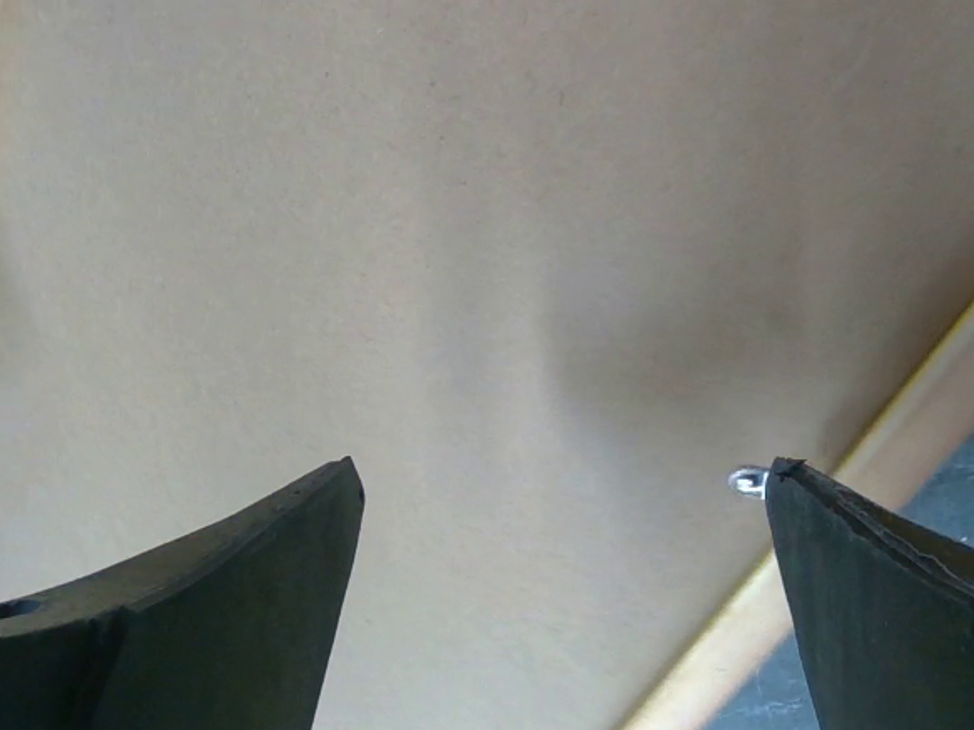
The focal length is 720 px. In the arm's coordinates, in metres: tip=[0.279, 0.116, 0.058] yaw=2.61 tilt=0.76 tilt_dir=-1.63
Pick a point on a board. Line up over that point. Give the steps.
Board: at (481, 238)
Where the gripper would land: (636, 420)
Offset right in the picture ≈ -0.045 m
Offset up in the picture ≈ 0.048 m
Picture right, in the arm's axes = (cos(yaw), sin(yaw)) = (cos(2.61), sin(2.61)) = (-0.862, 0.507)
Picture up, in the arm's axes = (-sin(yaw), cos(yaw)) = (-0.507, -0.862)
Move = offset right × picture right + offset up × picture up = -0.045 × (-0.862, 0.507) + 0.048 × (-0.507, -0.862) = (0.014, -0.064) m
Goal = tip + move = (0.279, 0.116) + (0.014, -0.064) = (0.293, 0.052) m
Length of the move = √(0.014² + (-0.064)²) = 0.066 m
Lined up to begin with (within 0.02 m)? 0.066 ≥ 0.02, so no
